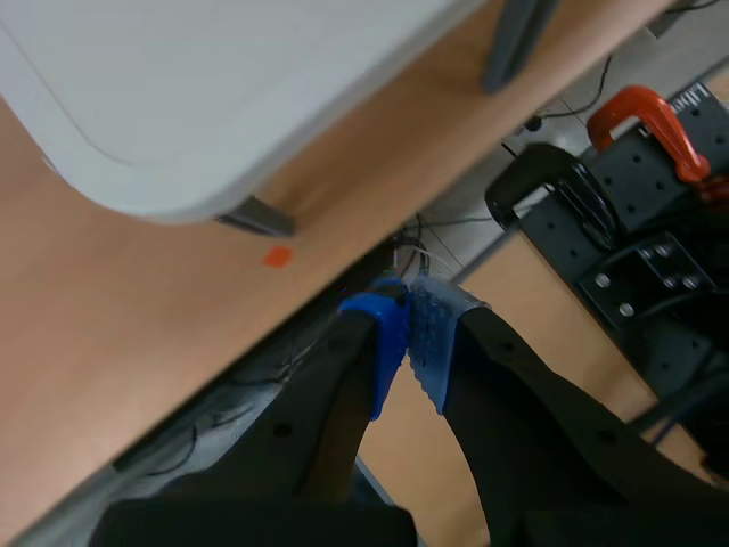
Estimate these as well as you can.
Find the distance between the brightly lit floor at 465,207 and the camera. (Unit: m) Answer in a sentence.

The brightly lit floor at 465,207 appears at a camera distance of 1.034 m.

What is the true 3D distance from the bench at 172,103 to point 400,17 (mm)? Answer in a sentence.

A straight line from the bench at 172,103 to point 400,17 would be 106 mm long.

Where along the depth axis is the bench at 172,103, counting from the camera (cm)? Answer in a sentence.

The range from the camera to the bench at 172,103 is 19.6 cm.

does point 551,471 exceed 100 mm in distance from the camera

no

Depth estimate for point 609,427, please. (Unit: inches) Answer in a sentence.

The camera sees point 609,427 at a depth of 2.7 in.

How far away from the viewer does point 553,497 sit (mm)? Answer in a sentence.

In this image, the depth of point 553,497 is roughly 71 mm.

